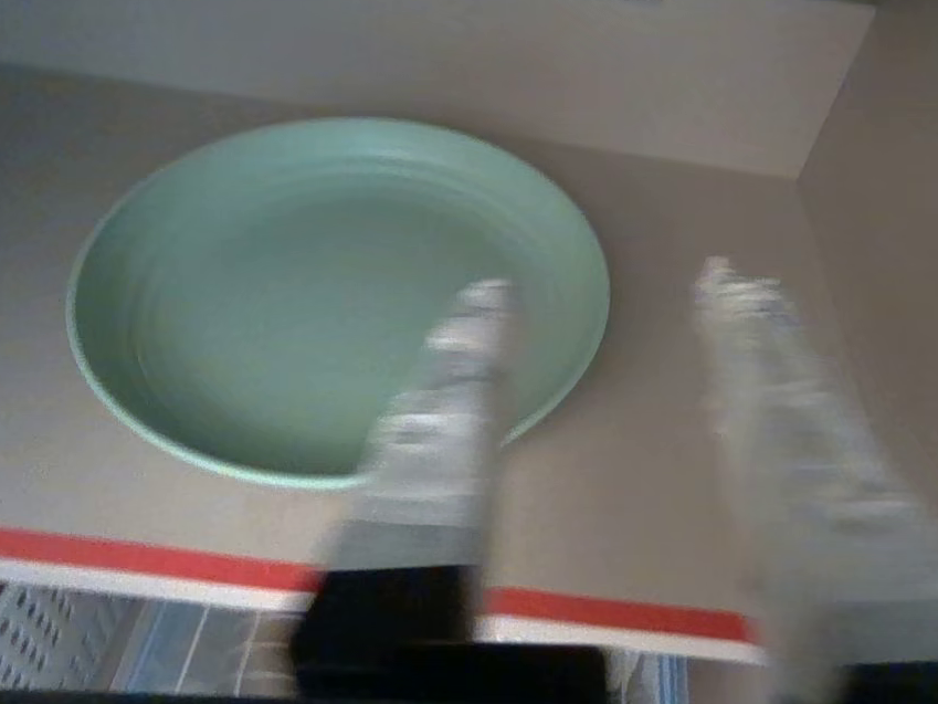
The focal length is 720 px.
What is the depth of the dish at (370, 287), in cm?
27.7
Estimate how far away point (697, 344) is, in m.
0.310
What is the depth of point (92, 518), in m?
0.228
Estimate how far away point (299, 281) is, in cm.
30.4
